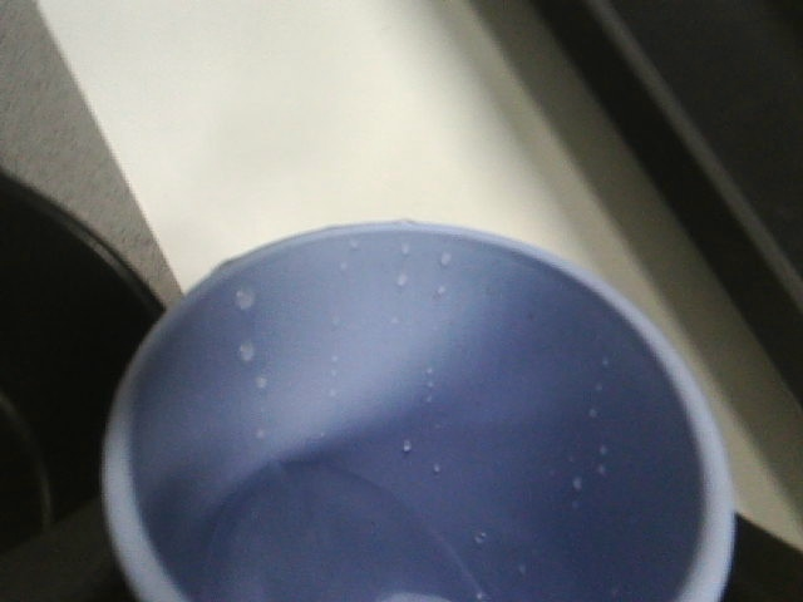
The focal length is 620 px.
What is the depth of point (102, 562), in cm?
7.2
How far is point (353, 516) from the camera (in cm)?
13.6
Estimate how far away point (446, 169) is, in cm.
37.0
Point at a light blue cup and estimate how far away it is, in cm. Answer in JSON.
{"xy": [383, 413], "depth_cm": 13.4}
